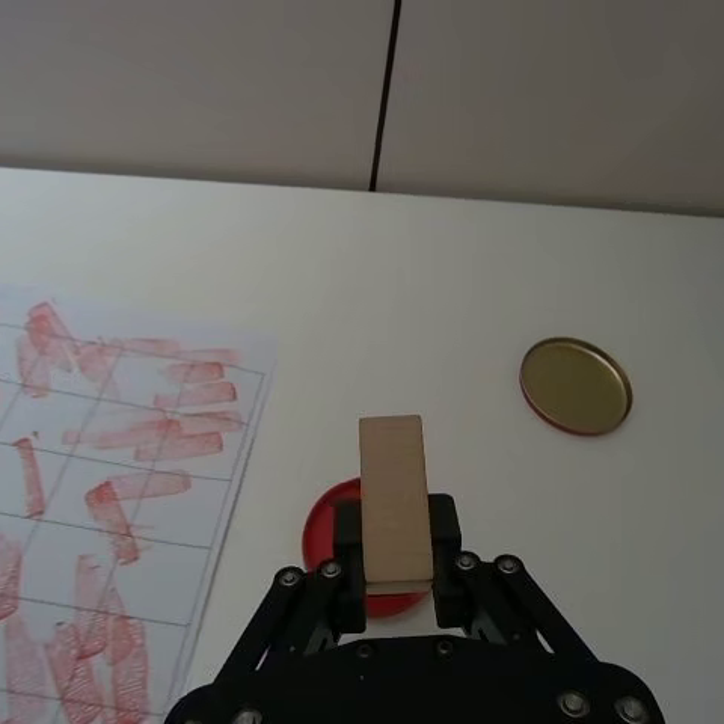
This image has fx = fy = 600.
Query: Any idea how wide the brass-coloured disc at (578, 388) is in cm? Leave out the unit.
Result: 6.8
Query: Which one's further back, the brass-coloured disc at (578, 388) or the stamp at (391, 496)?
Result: brass-coloured disc
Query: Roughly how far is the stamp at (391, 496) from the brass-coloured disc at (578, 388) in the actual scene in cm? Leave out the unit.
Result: 21.4
